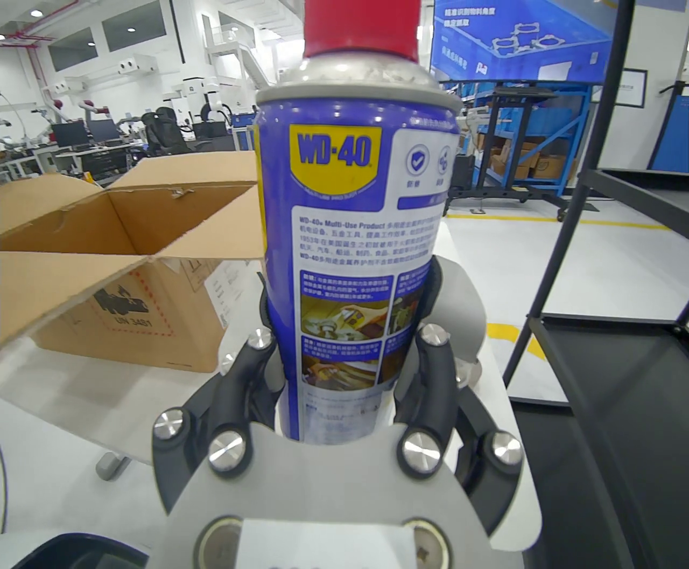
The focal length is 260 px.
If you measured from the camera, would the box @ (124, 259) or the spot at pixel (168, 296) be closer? The box @ (124, 259)
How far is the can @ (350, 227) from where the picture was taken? ~6.7 centimetres
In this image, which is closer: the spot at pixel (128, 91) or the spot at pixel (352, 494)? The spot at pixel (352, 494)
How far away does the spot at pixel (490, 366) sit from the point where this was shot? ~28.7 centimetres
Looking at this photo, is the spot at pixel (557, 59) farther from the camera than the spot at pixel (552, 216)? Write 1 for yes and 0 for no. 0
